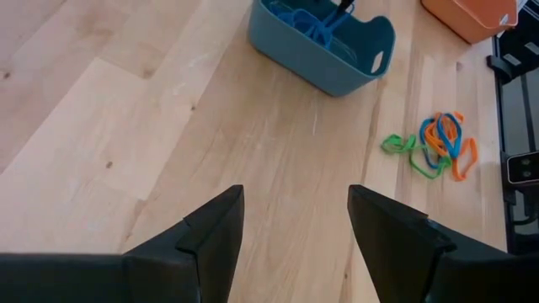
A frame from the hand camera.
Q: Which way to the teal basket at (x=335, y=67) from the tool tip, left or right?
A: right
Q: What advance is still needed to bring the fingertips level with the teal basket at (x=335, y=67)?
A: 0.184m
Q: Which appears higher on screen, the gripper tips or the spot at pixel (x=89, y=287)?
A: the gripper tips
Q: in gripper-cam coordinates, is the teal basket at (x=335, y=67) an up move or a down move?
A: up
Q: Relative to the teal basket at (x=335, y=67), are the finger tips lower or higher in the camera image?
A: lower
